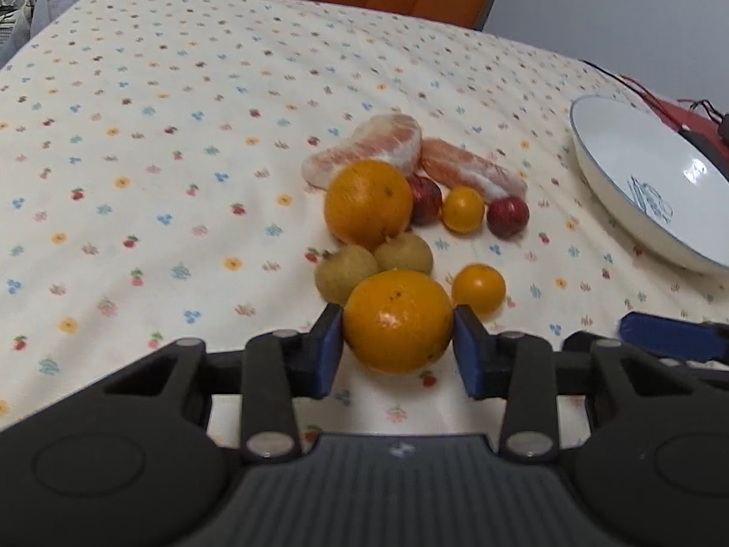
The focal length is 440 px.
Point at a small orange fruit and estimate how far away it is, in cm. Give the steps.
Location: (476, 286)
Opposite edges: (455, 276), (503, 301)
Span in pixels = √((503 - 455)² + (301 - 276)²) = 54 px
Physical span ≈ 2.6 cm
Distance = focal length × physical span / span in pixels = 440 × 2.6 / 54 = 21.2 cm
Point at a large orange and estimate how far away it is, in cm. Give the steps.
Location: (368, 206)
Opposite edges: (327, 190), (409, 217)
Span in pixels = √((409 - 327)² + (217 - 190)²) = 86 px
Physical span ≈ 4.0 cm
Distance = focal length × physical span / span in pixels = 440 × 4.0 / 86 = 20.5 cm
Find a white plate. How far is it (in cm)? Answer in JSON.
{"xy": [645, 174], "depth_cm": 36.5}
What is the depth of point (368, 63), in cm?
36.4
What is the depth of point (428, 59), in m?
0.408
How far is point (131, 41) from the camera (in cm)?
29.9
